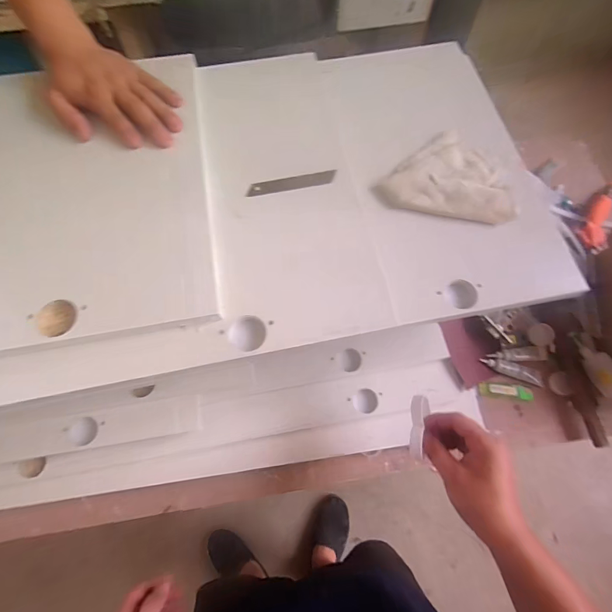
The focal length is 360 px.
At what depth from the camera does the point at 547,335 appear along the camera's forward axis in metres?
0.605

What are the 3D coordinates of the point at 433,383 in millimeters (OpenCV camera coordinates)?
(186, 114, 533)

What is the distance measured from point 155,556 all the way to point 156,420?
98.0cm

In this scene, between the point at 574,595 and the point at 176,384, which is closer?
the point at 574,595

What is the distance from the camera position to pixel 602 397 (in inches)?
22.94

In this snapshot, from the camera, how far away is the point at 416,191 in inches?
17.55

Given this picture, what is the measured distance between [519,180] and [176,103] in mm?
432

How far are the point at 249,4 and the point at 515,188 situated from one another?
1686 millimetres

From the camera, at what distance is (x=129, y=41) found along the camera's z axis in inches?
51.33

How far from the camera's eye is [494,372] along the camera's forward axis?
0.598 metres

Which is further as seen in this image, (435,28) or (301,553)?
(435,28)

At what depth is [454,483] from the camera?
0.364m

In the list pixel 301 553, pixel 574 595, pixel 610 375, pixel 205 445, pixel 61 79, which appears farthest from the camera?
pixel 301 553

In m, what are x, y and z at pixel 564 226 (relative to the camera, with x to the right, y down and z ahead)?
(0.478, -0.147, 0.673)

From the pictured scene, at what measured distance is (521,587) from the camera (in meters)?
0.339

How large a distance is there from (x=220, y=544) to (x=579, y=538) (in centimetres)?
120.7

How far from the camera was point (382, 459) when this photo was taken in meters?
0.552

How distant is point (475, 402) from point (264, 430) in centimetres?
31.5

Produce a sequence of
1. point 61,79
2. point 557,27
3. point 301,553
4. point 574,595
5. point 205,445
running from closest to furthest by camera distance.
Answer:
point 574,595 < point 61,79 < point 205,445 < point 301,553 < point 557,27

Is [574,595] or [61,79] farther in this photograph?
[61,79]

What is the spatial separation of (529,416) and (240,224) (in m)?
0.530

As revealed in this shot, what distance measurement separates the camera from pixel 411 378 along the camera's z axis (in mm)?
537

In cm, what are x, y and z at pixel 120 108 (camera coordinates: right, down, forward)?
(-20.6, -21.9, 40.4)
